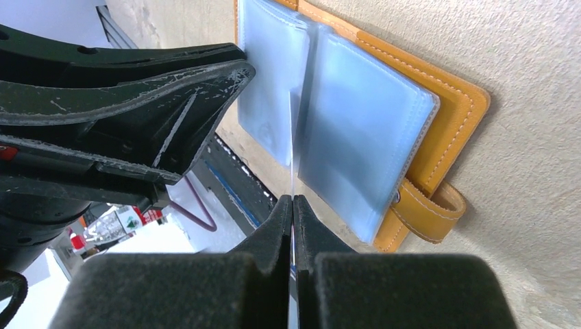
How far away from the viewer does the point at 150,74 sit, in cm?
Maybe 15.9 cm.
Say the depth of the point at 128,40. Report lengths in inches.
I'd estimate 18.7 in.
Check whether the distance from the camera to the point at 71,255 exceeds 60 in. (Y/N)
N
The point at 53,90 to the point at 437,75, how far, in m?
My estimate is 0.154 m.
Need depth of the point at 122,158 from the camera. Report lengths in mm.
153 mm or so.
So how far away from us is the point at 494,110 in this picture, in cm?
Approximately 9.8 cm.
